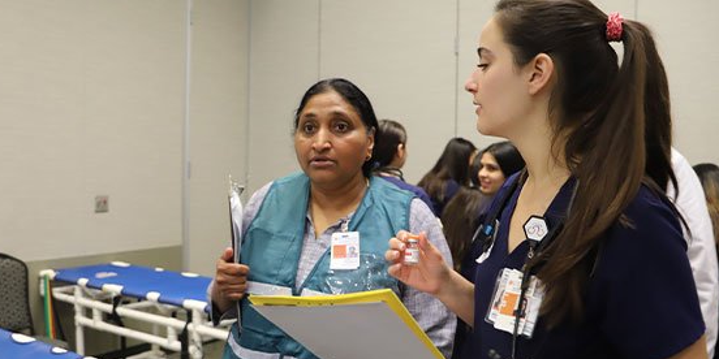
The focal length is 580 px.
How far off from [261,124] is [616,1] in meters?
3.02

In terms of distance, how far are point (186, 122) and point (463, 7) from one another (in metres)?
2.32

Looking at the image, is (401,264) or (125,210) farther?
(125,210)

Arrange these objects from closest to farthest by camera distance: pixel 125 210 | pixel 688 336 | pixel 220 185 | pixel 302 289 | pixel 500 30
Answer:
1. pixel 688 336
2. pixel 500 30
3. pixel 302 289
4. pixel 125 210
5. pixel 220 185

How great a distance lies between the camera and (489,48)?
972 mm

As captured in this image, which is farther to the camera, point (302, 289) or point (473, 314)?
point (302, 289)

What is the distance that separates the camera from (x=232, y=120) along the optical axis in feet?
16.8

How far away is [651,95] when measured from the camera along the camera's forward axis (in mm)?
904

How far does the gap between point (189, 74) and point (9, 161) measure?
155cm

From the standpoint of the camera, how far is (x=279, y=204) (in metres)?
1.53

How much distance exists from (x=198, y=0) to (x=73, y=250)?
2193 millimetres

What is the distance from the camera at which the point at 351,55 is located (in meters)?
4.81

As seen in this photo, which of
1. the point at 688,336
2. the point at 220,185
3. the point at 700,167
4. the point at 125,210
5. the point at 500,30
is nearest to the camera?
the point at 688,336

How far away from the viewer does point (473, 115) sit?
4.25 metres

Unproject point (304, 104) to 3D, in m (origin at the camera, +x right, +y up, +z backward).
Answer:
(-0.15, 0.20, -1.57)

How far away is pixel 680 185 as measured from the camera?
150 centimetres

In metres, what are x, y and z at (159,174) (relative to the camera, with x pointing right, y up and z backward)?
(-1.54, 0.04, -4.44)

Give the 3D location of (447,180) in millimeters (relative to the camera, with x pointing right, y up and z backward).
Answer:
(547, -4, -3615)

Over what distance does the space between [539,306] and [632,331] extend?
0.41 ft

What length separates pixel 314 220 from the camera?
1.51 metres

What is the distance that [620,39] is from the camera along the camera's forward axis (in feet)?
2.92

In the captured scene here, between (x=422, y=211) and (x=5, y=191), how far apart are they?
10.1 feet

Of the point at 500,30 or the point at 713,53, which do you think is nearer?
the point at 500,30
